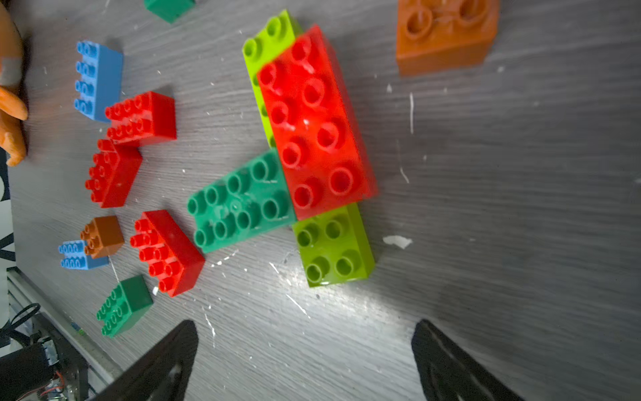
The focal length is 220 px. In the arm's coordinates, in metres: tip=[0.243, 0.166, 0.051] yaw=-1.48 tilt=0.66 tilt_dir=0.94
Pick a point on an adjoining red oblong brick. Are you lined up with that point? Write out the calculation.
Adjoining red oblong brick: at (330, 178)
Going straight down, the gripper lands at: (344, 294)
Error right in the picture ≈ 0.007 m, ignoring height (the point only appears left of the landing spot because of the viewpoint)
Error up in the picture ≈ 0.060 m
Picture right, in the arm's axes = (cos(yaw), sin(yaw)) = (cos(-1.48), sin(-1.48)) = (0.091, -0.996)
Picture up, in the arm's axes = (-sin(yaw), cos(yaw)) = (0.996, 0.091)
Move = error right × picture right + error up × picture up = 0.007 × (0.091, -0.996) + 0.060 × (0.996, 0.091) = (0.060, -0.002) m
New position = tip + move = (0.243, 0.166) + (0.060, -0.002) = (0.303, 0.164) m
Length of the move = √(0.060² + (-0.002)²) = 0.060 m
Lined up (within 0.02 m)? 0.060 ≥ 0.02, so no
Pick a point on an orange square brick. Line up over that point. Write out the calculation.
Orange square brick: at (446, 31)
Going straight down, the gripper lands at: (344, 294)
Error right in the picture ≈ 0.046 m
Error up in the picture ≈ 0.109 m
Picture right, in the arm's axes = (cos(yaw), sin(yaw)) = (cos(-1.48), sin(-1.48)) = (0.091, -0.996)
Picture up, in the arm's axes = (-sin(yaw), cos(yaw)) = (0.996, 0.091)
Move = error right × picture right + error up × picture up = 0.046 × (0.091, -0.996) + 0.109 × (0.996, 0.091) = (0.113, -0.036) m
New position = tip + move = (0.243, 0.166) + (0.113, -0.036) = (0.356, 0.130) m
Length of the move = √(0.113² + (-0.036)²) = 0.119 m
Lined up already (within 0.02 m)? 0.119 ≥ 0.02, so no
